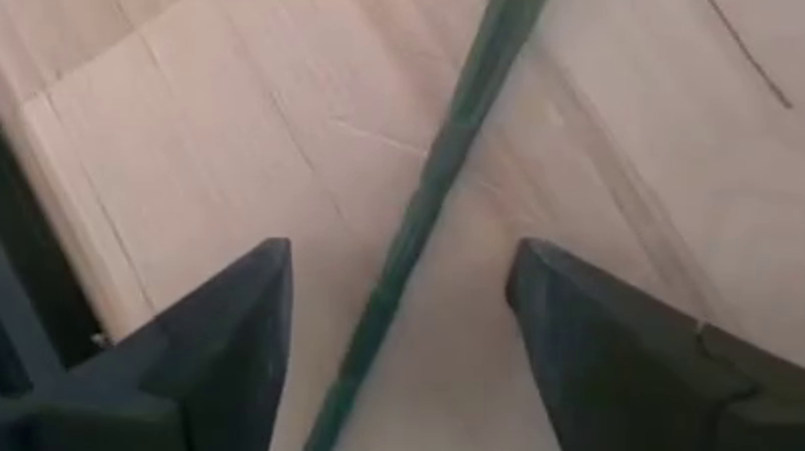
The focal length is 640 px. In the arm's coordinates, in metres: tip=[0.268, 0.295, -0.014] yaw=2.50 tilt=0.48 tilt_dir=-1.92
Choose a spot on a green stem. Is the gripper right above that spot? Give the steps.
Green stem: pixel (446, 186)
Going straight down, the gripper lands at: (417, 268)
Offset right in the picture ≈ 0.005 m
Offset up in the picture ≈ 0.014 m
Picture right, in the arm's axes = (cos(yaw), sin(yaw)) = (cos(2.50), sin(2.50)) = (-0.801, 0.598)
Picture up, in the arm's axes = (-sin(yaw), cos(yaw)) = (-0.598, -0.801)
Move = offset right × picture right + offset up × picture up = 0.005 × (-0.801, 0.598) + 0.014 × (-0.598, -0.801) = (-0.012, -0.008) m
New position = tip + move = (0.268, 0.295) + (-0.012, -0.008) = (0.256, 0.287) m
Distance to move = √((-0.012)² + (-0.008)²) = 0.014 m
Lined up (within 0.02 m)? 0.014 < 0.02, so yes
